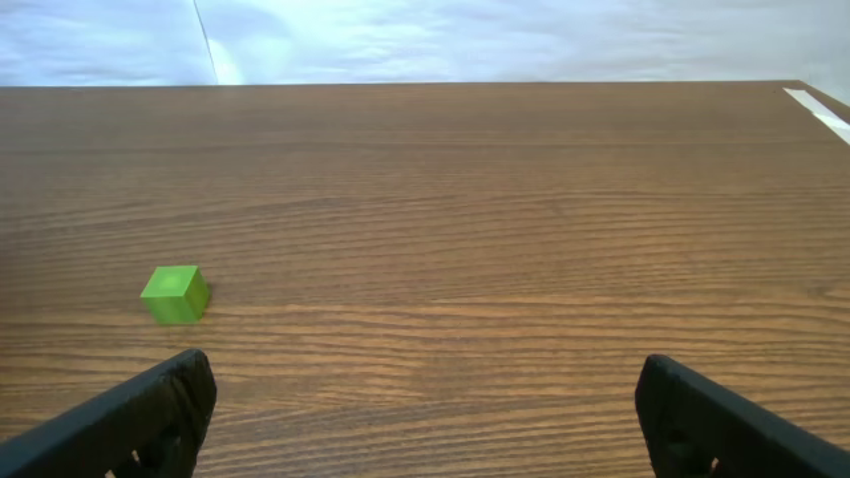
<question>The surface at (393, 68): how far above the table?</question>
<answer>18mm</answer>
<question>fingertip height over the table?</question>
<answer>134mm</answer>
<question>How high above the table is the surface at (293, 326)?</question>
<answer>0mm</answer>
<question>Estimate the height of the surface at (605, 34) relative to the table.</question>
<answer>59mm</answer>
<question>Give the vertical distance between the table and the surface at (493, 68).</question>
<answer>17mm</answer>
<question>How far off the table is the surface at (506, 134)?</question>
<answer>0mm</answer>
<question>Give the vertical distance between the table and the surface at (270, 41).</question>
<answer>53mm</answer>
